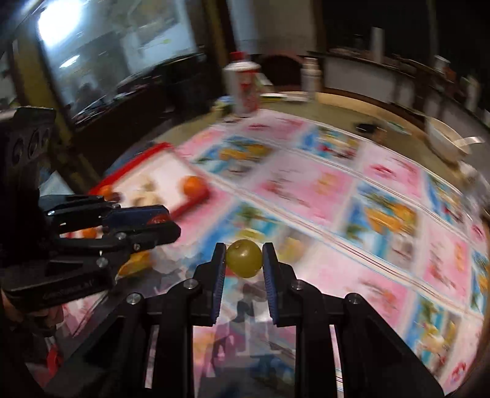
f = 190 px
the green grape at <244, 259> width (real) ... 2.4 cm
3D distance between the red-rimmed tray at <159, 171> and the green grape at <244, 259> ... 32.2 cm
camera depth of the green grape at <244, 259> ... 10.5 cm
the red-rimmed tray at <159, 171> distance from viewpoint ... 35.9 cm
